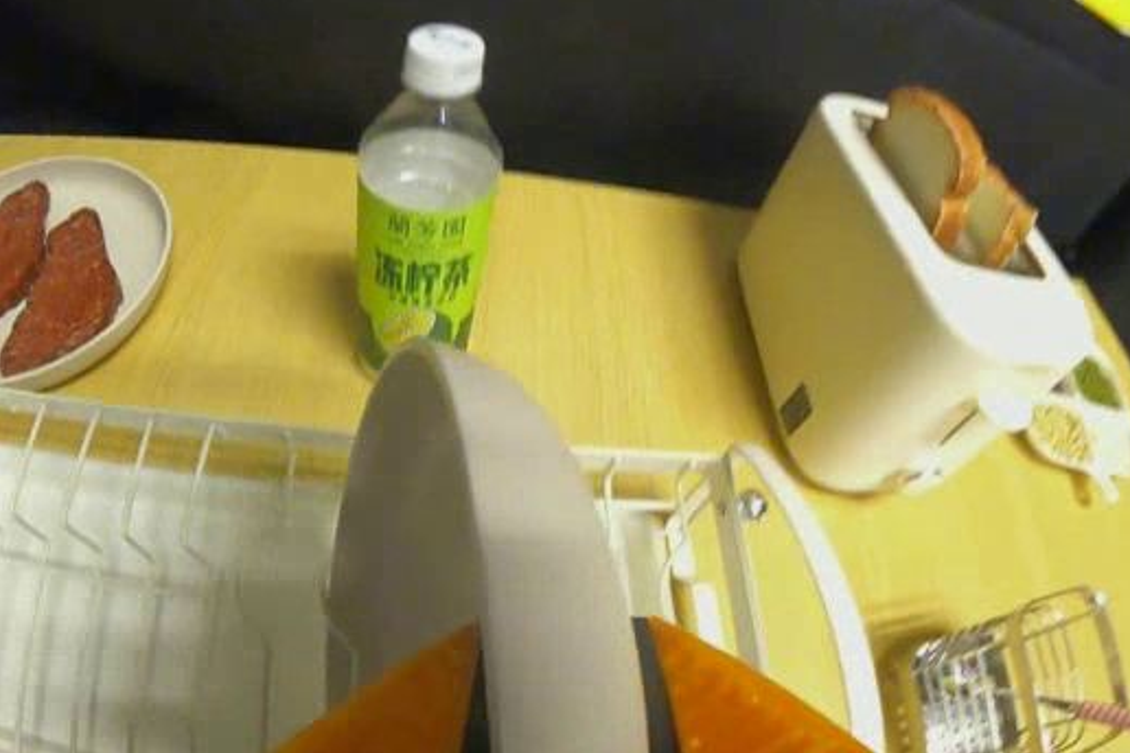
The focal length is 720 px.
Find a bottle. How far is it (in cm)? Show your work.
Location: (425, 211)
Opposite edges: (355, 194), (498, 194)
Size in the image = 498 - 355 = 143 px
Real size: about 5.8 cm
Distance = focal length * real size / size in the image = 720 * 5.8 / 143 = 29.2 cm
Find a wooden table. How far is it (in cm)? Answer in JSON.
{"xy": [623, 318], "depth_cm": 45.0}
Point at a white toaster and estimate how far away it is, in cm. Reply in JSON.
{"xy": [888, 327], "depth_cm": 31.5}
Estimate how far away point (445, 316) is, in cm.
32.8
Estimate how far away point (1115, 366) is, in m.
0.572
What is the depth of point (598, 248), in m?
0.487
